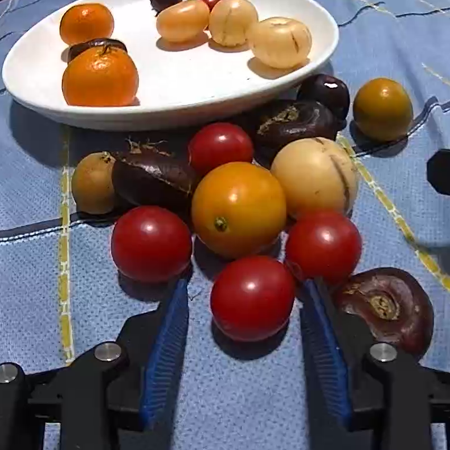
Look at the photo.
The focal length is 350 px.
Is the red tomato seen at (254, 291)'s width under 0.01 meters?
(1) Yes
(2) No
2

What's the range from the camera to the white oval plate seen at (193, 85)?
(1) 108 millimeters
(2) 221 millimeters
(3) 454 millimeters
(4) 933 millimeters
2

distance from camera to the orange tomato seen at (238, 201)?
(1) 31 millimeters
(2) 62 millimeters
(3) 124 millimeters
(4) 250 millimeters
3

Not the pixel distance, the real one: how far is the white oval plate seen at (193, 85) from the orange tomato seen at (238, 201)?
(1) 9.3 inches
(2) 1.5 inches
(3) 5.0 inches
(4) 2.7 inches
3

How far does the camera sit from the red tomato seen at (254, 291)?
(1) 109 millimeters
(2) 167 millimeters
1

